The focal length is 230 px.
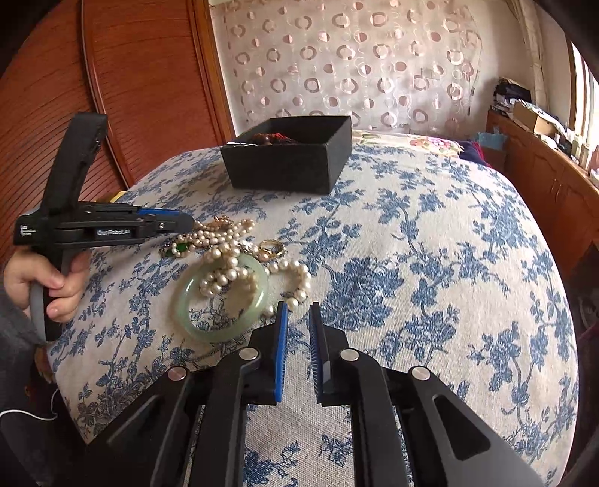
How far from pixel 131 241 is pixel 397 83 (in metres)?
2.121

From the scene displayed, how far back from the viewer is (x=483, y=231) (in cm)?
16.8

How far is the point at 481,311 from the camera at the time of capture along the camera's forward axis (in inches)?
4.69

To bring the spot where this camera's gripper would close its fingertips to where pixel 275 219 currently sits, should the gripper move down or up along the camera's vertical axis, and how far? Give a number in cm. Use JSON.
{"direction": "up", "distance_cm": 6.8}

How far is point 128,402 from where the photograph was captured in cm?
10.2

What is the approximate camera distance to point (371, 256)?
0.168 m

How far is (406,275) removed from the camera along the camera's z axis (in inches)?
5.99

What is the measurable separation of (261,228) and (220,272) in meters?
0.064

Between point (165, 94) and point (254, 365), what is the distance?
4.193 ft

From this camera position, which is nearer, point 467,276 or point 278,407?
point 278,407

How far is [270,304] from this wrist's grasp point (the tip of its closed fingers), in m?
0.030

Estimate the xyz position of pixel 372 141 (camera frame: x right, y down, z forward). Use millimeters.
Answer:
(398, -596, 1089)

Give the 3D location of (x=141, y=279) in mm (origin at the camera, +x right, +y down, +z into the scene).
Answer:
(-152, 26, 186)

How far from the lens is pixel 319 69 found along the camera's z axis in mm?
1528

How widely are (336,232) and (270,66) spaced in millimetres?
2218

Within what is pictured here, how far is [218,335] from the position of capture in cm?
13.7

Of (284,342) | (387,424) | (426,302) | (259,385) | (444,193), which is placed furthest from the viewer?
(444,193)

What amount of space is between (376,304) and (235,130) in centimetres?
255.7

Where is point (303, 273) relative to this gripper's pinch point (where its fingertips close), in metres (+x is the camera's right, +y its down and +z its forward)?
(0.002, -0.022, 0.032)

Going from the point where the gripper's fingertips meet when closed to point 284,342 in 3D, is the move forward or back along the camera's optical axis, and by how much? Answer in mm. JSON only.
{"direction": "back", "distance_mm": 41}

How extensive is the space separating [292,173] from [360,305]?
15.3 cm

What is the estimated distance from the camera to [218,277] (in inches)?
6.06

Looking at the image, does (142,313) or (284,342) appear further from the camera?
(142,313)

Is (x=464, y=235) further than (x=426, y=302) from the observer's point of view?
Yes

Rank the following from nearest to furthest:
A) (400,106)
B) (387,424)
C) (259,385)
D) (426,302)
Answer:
(387,424), (259,385), (426,302), (400,106)

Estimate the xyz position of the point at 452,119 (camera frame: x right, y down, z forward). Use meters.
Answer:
(1.324, -1.141, 1.406)

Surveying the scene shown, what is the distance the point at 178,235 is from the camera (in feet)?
0.743
